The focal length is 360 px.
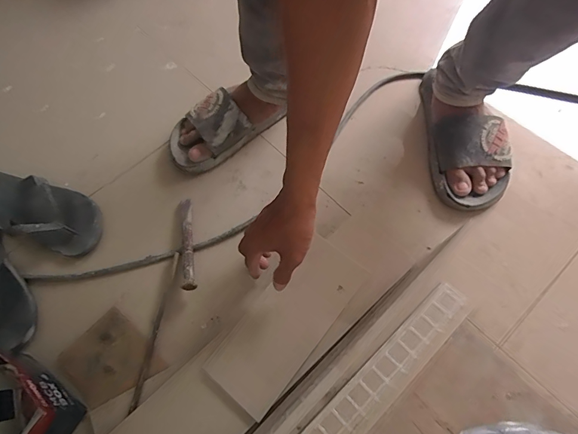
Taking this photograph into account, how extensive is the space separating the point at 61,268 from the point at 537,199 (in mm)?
771

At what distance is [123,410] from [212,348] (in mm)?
137

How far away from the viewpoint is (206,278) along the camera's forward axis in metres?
0.550

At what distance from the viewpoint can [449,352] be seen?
1.634 ft

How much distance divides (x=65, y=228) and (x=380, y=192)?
0.516 m

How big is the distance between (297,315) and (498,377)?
0.864 feet

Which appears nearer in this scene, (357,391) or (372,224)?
(357,391)

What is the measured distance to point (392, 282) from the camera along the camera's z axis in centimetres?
53.0

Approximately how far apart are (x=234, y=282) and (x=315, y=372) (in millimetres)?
169

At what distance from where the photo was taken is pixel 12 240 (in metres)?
0.559

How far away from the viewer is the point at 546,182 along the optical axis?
63.9 cm

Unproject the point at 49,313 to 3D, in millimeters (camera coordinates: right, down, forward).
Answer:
(-360, 145, 518)

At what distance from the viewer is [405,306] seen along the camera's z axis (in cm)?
51.8

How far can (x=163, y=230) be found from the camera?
580mm

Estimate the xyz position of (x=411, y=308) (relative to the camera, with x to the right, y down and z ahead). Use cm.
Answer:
(16.6, 12.5, 51.5)

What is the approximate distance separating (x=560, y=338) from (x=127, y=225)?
655 millimetres

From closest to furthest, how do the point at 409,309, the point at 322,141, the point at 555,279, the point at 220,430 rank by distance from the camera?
1. the point at 322,141
2. the point at 220,430
3. the point at 409,309
4. the point at 555,279

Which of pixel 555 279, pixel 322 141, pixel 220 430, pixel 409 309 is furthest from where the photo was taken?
pixel 555 279

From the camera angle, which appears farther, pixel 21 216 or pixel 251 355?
pixel 21 216

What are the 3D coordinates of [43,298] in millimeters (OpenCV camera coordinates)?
(-375, 125, 526)

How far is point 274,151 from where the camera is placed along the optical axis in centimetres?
64.5

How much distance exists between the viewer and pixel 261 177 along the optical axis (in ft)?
2.028
